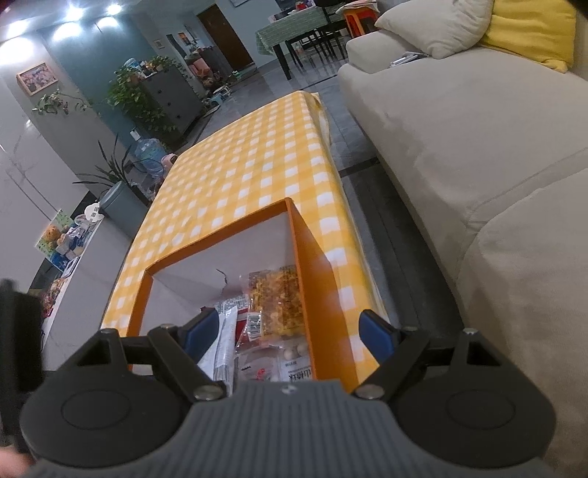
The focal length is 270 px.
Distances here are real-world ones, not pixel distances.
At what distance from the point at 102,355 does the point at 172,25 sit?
6050mm

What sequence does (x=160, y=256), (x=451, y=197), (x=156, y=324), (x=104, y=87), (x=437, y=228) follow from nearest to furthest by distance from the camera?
1. (x=156, y=324)
2. (x=451, y=197)
3. (x=437, y=228)
4. (x=160, y=256)
5. (x=104, y=87)

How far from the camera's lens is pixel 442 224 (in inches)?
16.18

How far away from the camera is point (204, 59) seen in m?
4.326

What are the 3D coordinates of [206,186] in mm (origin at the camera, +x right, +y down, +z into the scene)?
(-221, -163, 691)

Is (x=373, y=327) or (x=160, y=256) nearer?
(x=373, y=327)

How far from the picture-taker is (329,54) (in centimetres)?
292.5

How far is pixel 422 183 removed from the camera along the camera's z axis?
0.460 meters

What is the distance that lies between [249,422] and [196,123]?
13.242 feet

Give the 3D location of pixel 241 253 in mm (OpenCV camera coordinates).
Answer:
(-56, 6, 317)

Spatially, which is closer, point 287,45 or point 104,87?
point 104,87

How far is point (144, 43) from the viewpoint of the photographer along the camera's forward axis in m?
2.880

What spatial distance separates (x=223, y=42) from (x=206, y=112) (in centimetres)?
205.5

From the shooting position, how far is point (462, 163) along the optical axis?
1.190ft

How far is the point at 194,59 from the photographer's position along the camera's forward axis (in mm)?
4185

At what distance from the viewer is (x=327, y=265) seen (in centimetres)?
31.3

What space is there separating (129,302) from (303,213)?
41.6 cm

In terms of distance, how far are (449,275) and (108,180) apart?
241.5cm

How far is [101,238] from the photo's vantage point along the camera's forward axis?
1554mm

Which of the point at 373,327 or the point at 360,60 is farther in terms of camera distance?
the point at 360,60

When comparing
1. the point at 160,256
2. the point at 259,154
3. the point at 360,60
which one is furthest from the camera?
the point at 360,60

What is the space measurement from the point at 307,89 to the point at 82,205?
87.10 inches

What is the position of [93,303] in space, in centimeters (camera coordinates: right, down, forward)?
(-121.7, 34.5, 135.8)
